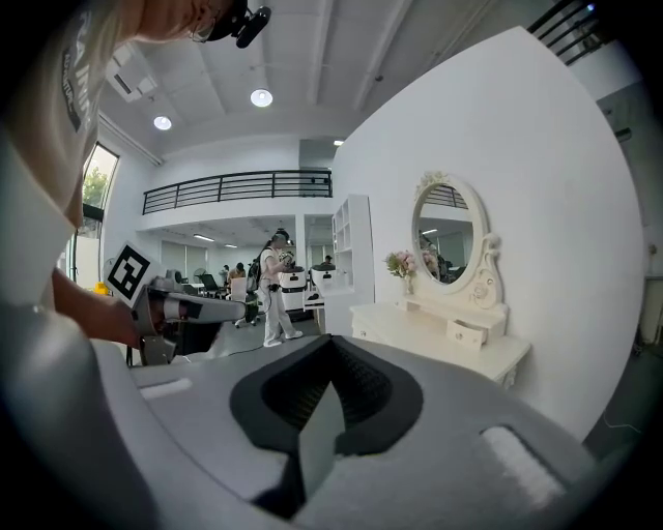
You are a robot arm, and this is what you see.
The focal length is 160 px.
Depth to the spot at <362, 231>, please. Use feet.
Somewhere near 5.7 feet.
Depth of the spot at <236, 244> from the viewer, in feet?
Looks like 17.0 feet.
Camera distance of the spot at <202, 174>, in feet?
The spot at <202, 174> sits about 10.5 feet away.
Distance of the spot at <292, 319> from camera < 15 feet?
Yes.
